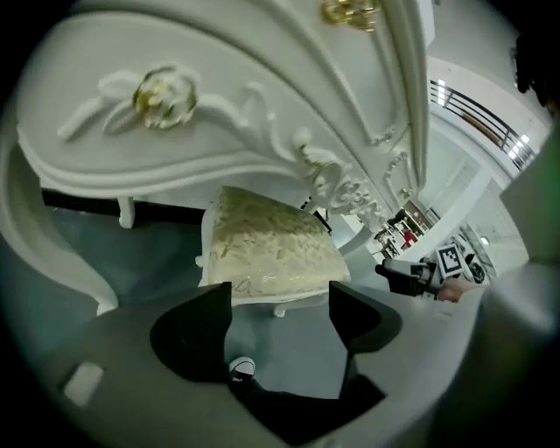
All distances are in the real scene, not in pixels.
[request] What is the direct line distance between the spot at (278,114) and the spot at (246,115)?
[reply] I get 21 mm.
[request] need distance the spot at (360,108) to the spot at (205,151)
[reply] Somewhere around 132 mm.
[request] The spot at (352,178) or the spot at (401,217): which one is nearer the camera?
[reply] The spot at (352,178) is the nearer one.
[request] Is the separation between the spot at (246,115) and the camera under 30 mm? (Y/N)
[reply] N
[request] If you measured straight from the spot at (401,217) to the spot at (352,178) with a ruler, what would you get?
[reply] Straight line: 5344 mm.
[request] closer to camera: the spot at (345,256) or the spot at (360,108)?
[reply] Pretty sure it's the spot at (360,108).
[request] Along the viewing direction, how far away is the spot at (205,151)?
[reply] Roughly 62 mm.
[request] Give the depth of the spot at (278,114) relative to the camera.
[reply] 66 mm from the camera.
